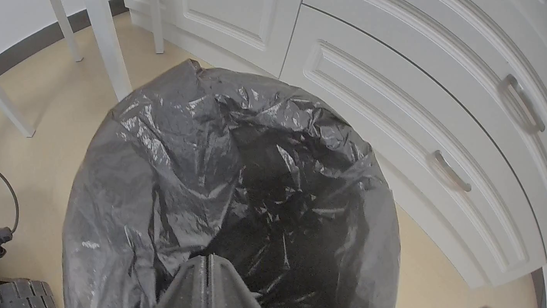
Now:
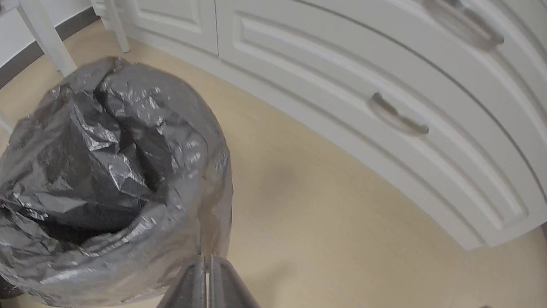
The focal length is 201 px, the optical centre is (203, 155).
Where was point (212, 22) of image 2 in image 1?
[283, 43]
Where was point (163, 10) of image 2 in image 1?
[221, 17]
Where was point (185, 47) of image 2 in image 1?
[236, 61]
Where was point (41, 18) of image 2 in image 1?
out of view
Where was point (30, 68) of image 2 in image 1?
[44, 53]
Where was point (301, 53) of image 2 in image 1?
[377, 99]
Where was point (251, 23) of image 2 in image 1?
[332, 56]
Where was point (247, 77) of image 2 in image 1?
hidden
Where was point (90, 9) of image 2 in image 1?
out of view
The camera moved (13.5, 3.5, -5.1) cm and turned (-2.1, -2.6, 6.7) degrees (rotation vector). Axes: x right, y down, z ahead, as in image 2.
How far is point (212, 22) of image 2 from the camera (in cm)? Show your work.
Match in image 1: (283, 43)
Lens distortion: too large to triangulate
Estimated depth ~ 40.6 cm
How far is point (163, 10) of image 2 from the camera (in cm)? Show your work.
Match in image 1: (221, 17)
Lens distortion: too large to triangulate
Estimated depth ~ 48.5 cm
